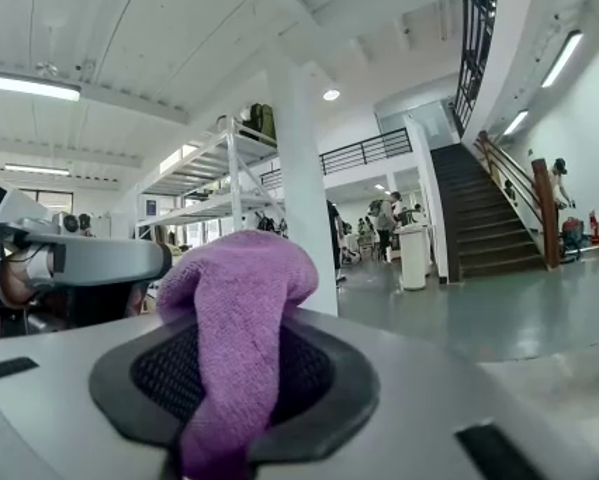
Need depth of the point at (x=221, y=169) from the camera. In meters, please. Roughly 1.80 m from the viewpoint.
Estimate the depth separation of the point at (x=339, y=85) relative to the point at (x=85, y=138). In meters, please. 4.63 m behind.
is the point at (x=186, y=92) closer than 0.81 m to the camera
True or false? False
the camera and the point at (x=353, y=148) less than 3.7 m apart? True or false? False
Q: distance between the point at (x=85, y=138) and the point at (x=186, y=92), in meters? ~2.05 m
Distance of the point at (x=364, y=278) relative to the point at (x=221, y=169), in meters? Roughly 2.98 m.
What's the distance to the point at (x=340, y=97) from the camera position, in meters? The point at (x=340, y=97) sits about 6.72 m away.
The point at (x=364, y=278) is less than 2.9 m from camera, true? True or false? False
